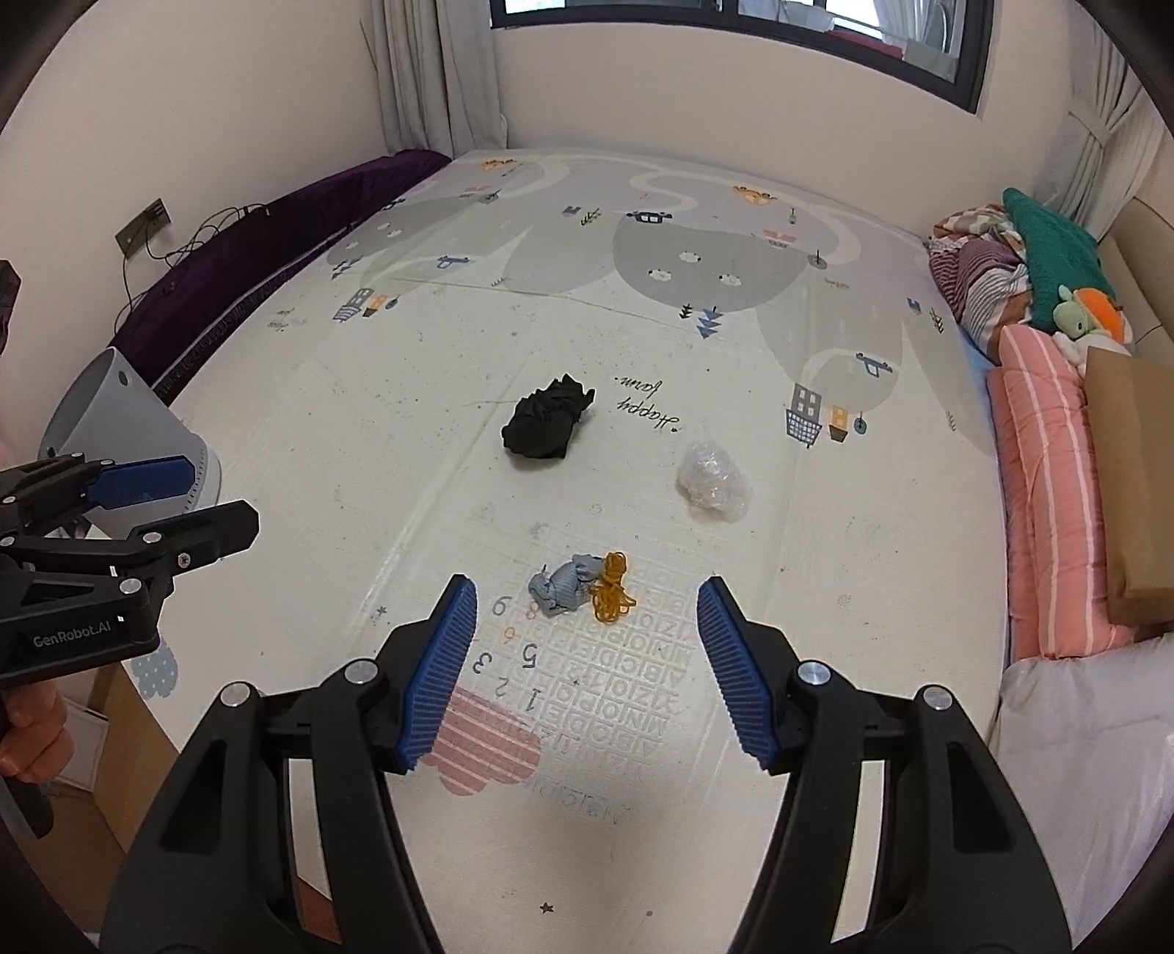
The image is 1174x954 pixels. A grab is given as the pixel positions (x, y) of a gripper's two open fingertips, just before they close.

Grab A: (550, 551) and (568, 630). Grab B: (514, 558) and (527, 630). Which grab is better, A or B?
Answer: A

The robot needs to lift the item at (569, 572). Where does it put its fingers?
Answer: [[556, 553], [565, 626]]

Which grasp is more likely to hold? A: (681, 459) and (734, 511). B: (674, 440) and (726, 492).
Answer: A

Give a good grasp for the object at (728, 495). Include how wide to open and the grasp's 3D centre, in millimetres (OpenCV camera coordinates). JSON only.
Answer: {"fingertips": [[677, 467], [745, 492]], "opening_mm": 81, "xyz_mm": [137, 10, 488]}

